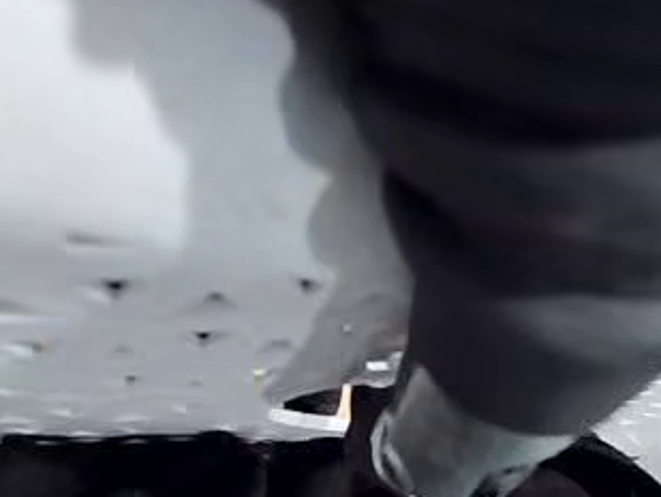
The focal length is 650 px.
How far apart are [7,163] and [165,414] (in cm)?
9.7

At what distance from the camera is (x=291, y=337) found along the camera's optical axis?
10.8 centimetres

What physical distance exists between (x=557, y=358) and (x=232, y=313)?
0.05 meters

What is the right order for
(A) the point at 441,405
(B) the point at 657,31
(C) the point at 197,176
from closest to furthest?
(B) the point at 657,31 → (C) the point at 197,176 → (A) the point at 441,405

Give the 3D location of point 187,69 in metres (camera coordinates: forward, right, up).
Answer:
(0.057, -0.012, 0.014)

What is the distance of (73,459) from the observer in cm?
15.7

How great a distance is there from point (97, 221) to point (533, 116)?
4.5 cm

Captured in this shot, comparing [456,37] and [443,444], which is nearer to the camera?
[456,37]

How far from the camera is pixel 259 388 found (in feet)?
0.44

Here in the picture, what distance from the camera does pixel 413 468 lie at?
103 mm

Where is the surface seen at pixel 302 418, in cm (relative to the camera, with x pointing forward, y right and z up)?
(15.5, -0.7, -4.2)

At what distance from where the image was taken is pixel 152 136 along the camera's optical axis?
63mm

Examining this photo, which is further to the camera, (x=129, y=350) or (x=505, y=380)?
(x=129, y=350)

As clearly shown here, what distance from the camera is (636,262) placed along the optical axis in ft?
0.21

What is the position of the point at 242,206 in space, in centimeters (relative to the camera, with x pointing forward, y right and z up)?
(7.4, -1.0, 0.4)

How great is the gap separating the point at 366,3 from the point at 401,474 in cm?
7.7

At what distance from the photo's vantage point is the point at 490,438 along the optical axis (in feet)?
0.30

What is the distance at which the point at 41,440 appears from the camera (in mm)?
154

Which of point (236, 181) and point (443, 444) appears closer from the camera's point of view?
point (236, 181)

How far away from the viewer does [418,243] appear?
0.232 ft

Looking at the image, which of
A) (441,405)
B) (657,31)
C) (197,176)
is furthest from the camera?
(441,405)
